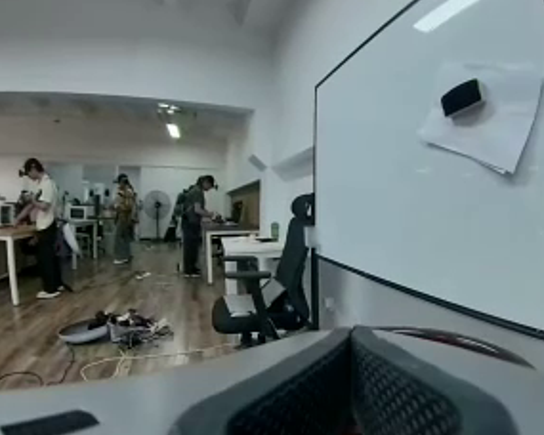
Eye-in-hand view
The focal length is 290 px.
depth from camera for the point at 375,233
36.1in

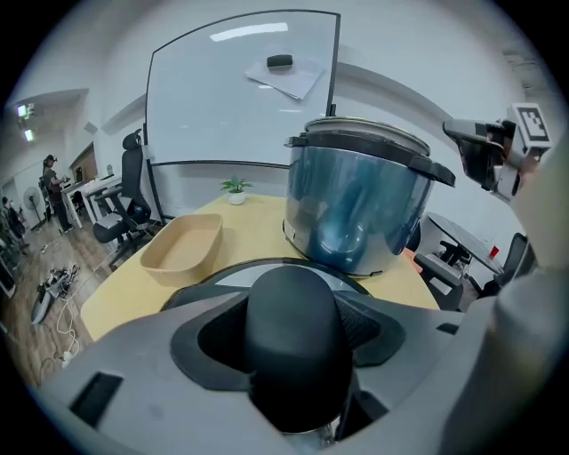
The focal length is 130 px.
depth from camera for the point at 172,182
41.0in

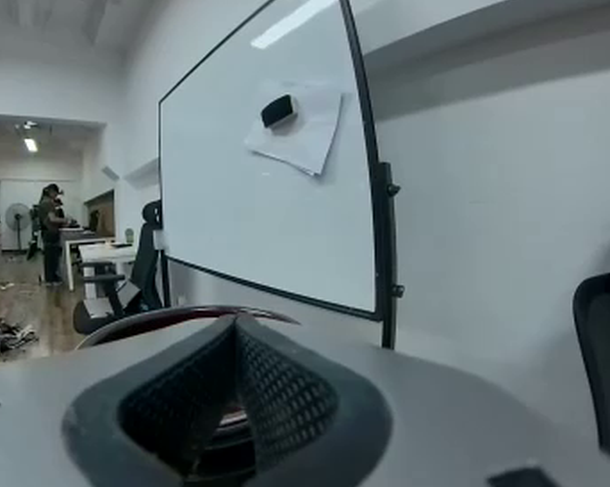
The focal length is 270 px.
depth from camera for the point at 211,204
37.5in

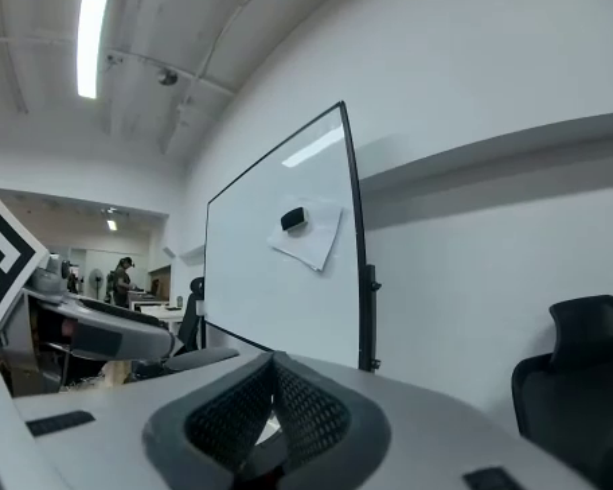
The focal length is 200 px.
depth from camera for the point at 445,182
26.1in

